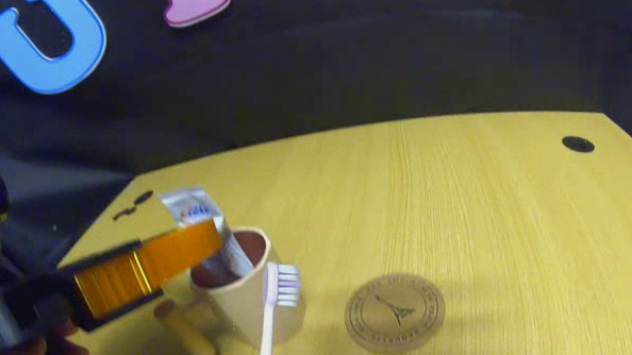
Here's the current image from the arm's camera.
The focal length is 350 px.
nearest pick (the cup at (249, 297), the round brown coaster at (394, 313)):
The cup
pixel (288, 347) camera depth:
269 mm
estimated depth of pixel (107, 203):
822 mm
depth at pixel (200, 336):
256 mm
pixel (439, 310) vs pixel (142, 292) depth delta:
105 mm
pixel (62, 284)/pixel (137, 21) farther from lens:
Pixel (137, 21)
